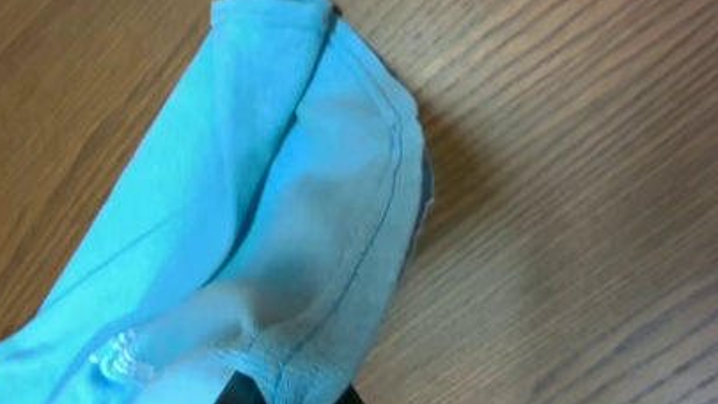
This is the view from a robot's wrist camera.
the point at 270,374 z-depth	79 mm
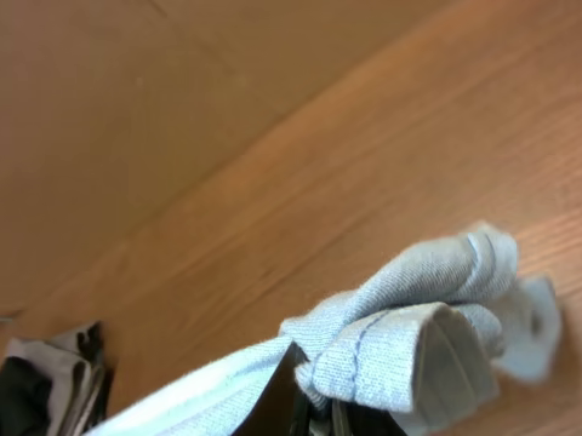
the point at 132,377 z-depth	686 mm
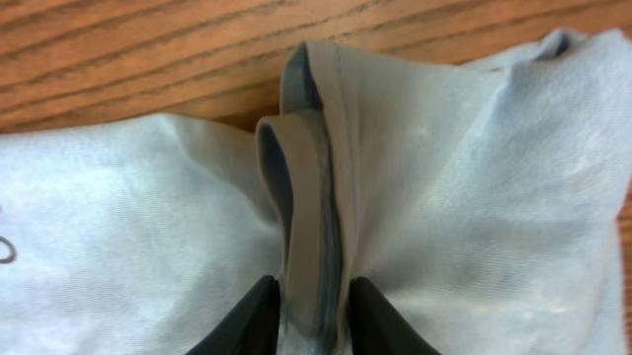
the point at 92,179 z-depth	125 mm
